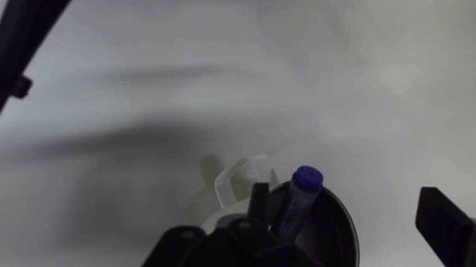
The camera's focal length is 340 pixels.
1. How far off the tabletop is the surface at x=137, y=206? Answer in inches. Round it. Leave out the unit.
0
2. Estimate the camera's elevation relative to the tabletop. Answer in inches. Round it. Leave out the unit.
10
